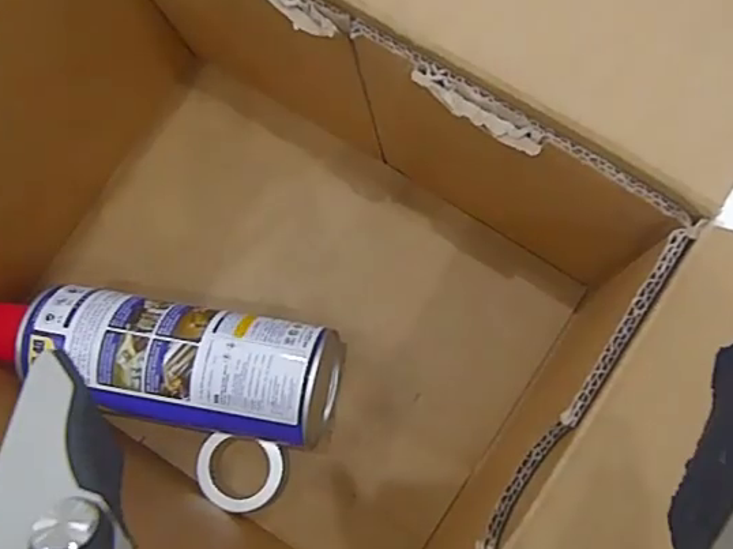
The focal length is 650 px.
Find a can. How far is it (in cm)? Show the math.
Location: (215, 369)
Endpoints: (146, 420), (167, 301)
Apparent size = sqrt((167 - 146)^2 + (420 - 301)^2) = 121 px
Physical size: about 6.2 cm
Depth = focal length * physical size / apparent size = 650 * 6.2 / 121 = 33.3 cm
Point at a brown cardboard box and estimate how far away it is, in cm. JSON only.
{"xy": [372, 21], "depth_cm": 24.4}
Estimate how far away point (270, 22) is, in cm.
28.9
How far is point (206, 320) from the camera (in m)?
0.339
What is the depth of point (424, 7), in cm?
24.0
